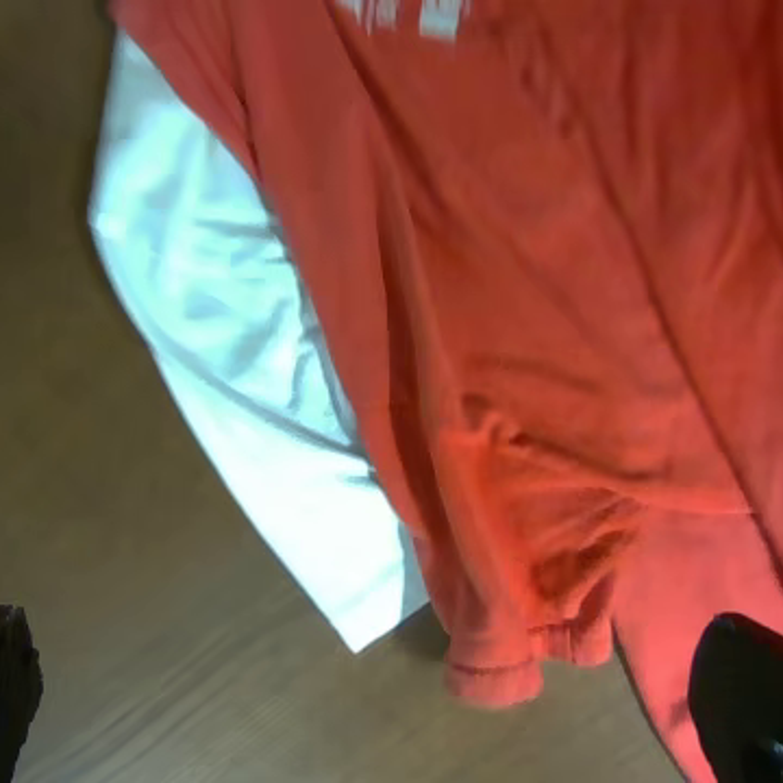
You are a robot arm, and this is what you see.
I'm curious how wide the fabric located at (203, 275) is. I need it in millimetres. 70
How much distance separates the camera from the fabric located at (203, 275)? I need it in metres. 0.289
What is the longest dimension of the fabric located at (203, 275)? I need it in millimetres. 253
